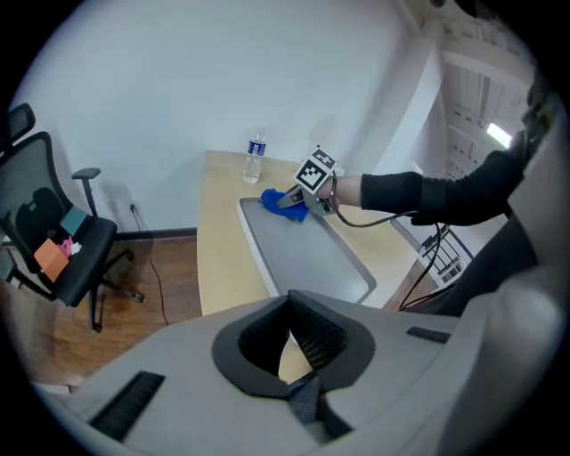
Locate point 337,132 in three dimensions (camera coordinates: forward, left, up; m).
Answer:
(0.941, -0.425, 0.786)

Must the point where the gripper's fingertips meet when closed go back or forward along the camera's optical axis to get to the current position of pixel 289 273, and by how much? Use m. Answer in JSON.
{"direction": "forward", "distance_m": 0.155}

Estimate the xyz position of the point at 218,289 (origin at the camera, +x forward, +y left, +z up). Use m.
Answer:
(0.205, 0.118, -0.110)

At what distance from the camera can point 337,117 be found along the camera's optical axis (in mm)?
837

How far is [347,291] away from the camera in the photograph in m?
0.275

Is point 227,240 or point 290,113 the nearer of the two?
point 227,240

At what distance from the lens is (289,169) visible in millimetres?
815

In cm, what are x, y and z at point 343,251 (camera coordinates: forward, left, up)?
(36.9, -16.4, -7.2)

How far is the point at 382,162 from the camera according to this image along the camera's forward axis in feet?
3.512

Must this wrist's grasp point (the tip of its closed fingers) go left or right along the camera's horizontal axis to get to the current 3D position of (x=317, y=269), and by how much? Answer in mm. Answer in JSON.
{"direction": "right", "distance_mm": 62}

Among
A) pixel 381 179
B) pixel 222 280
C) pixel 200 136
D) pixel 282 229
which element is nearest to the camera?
pixel 222 280

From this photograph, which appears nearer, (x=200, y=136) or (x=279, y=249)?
(x=279, y=249)

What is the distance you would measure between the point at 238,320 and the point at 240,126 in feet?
3.043

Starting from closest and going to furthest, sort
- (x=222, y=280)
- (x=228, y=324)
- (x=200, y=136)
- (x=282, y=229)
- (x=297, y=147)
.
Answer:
(x=228, y=324)
(x=222, y=280)
(x=282, y=229)
(x=200, y=136)
(x=297, y=147)

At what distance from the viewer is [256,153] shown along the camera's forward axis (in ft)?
1.449

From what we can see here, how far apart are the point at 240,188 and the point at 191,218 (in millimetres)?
773

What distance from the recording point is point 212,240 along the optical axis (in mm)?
272

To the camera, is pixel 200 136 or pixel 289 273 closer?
pixel 289 273

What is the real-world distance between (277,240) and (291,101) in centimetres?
89.7

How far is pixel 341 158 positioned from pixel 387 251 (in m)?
1.026

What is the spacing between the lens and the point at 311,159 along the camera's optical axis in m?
0.261

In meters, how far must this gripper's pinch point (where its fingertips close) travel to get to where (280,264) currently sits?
0.167

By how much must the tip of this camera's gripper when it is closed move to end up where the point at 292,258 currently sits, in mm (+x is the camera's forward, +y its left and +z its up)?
(186, -5, -19)

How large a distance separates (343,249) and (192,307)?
94.5 cm

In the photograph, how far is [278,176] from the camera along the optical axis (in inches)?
26.06

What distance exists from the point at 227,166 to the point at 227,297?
0.577 metres

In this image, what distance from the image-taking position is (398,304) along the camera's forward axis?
1295 millimetres
